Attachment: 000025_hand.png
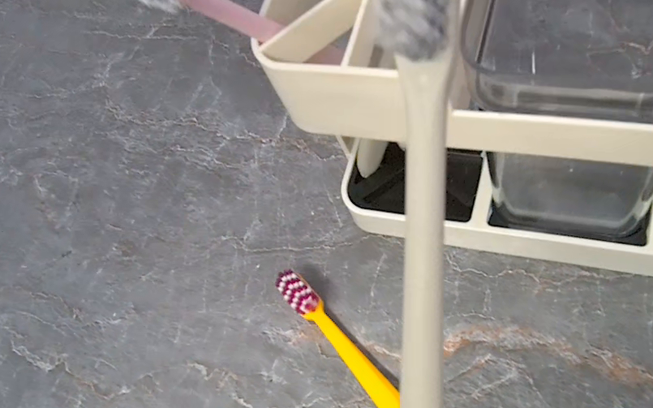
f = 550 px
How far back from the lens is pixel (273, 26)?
20.3 cm

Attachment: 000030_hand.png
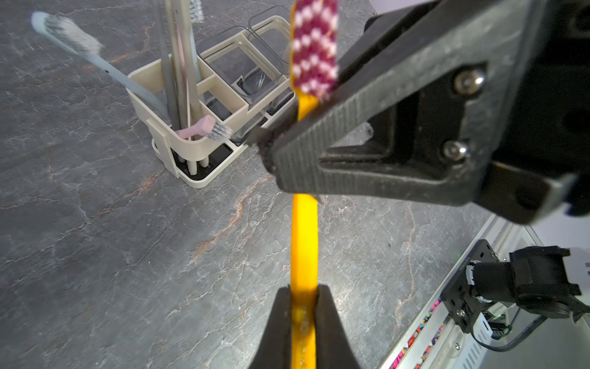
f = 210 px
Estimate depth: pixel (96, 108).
25.6 cm

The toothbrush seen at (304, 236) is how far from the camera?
8.3 cm

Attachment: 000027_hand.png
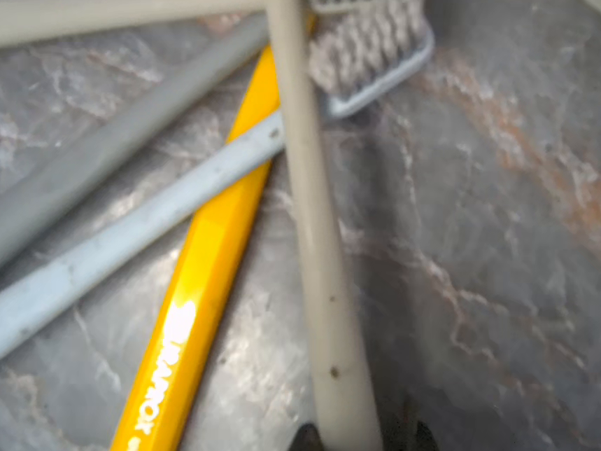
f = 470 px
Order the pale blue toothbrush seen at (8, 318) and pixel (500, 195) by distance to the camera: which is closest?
pixel (500, 195)

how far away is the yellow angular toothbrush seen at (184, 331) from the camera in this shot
10.1 cm

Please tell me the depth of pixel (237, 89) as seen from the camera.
10.0 cm

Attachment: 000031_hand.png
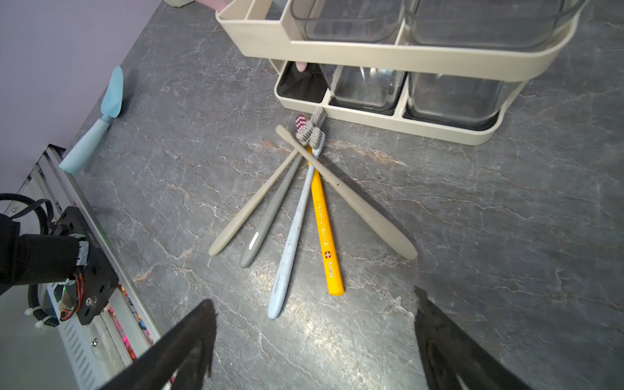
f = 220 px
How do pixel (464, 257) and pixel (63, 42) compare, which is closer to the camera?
pixel (464, 257)

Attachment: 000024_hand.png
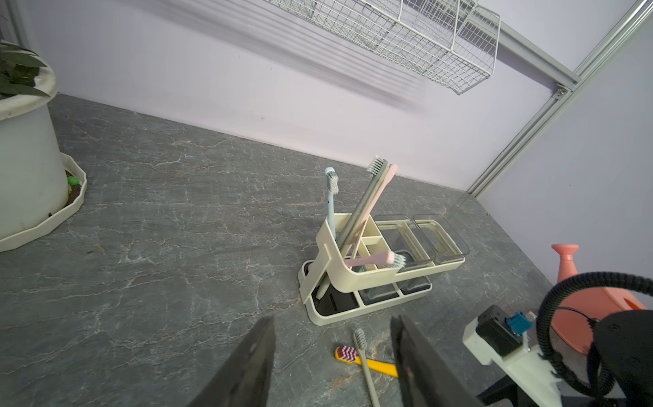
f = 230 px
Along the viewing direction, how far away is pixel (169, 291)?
25.8 cm

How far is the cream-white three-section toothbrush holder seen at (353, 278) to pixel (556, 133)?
83.1 cm

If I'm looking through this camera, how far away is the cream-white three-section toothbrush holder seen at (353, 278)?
23.5 cm

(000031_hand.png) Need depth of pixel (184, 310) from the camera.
25.7 cm

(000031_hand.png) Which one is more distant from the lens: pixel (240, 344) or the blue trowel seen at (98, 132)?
the blue trowel seen at (98, 132)

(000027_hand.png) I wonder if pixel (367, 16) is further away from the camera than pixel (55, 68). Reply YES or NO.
NO

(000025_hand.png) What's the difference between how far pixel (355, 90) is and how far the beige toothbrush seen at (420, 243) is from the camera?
9.1 cm

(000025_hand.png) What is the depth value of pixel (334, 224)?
29.5 cm

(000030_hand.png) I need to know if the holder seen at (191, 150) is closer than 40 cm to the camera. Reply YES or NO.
YES

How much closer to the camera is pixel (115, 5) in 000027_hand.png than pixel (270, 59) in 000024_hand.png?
37.4 cm

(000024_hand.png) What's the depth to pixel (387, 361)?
29.5 cm

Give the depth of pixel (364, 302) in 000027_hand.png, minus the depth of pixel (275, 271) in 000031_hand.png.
-13.1 cm

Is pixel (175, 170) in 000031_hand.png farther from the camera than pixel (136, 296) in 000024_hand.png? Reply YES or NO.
YES

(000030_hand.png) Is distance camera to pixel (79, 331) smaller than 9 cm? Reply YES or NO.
NO

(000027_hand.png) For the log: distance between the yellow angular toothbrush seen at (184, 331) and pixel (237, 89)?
4.8 cm

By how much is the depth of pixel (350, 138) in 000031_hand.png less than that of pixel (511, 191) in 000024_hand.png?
52.6 cm

